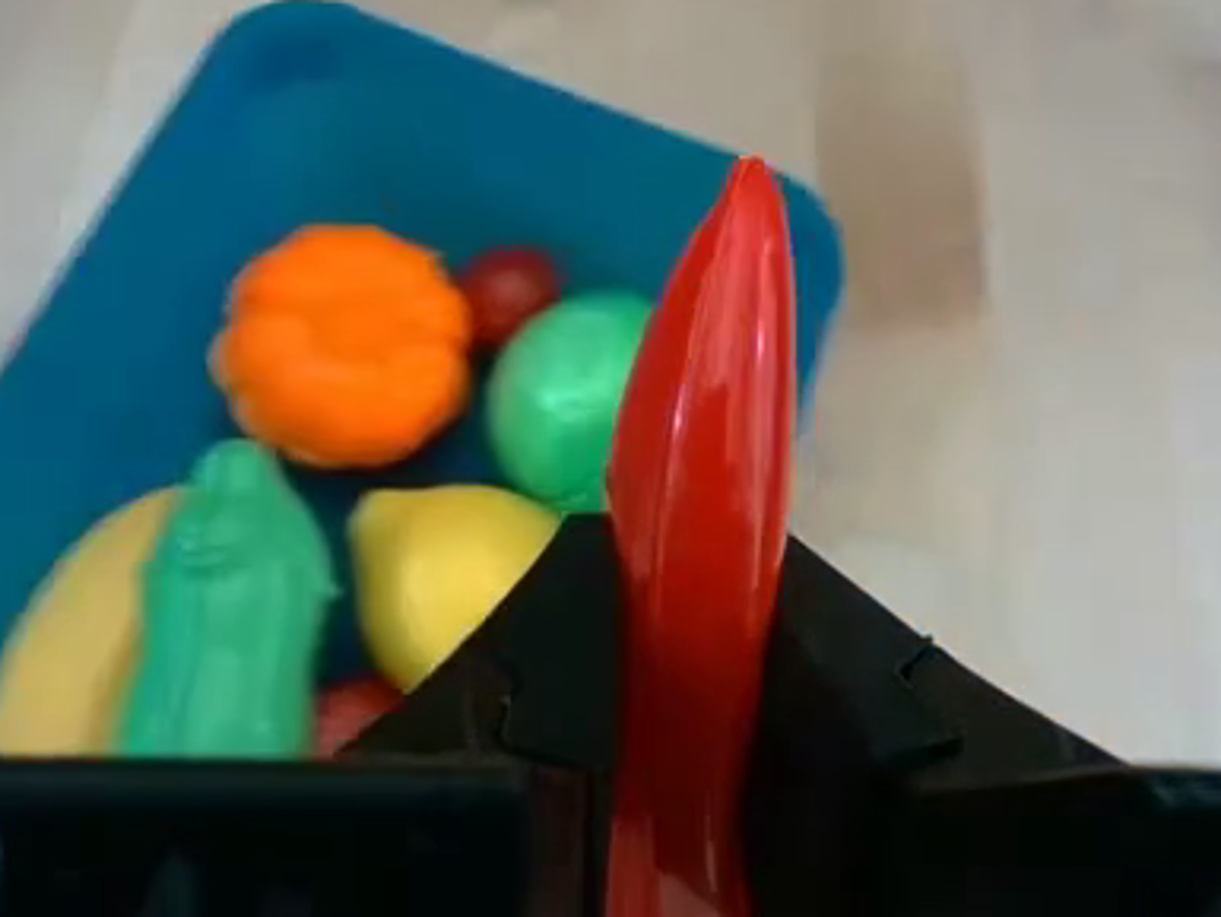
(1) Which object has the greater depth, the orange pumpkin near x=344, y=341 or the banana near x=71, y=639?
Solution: orange pumpkin
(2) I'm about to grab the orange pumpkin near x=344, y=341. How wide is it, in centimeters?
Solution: 5.0
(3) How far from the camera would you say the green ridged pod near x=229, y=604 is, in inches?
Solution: 6.4
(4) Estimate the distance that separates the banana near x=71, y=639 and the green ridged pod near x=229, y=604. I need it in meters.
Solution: 0.030
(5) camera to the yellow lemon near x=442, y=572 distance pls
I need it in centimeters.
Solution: 17.9
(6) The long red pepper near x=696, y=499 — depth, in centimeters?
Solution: 8.1
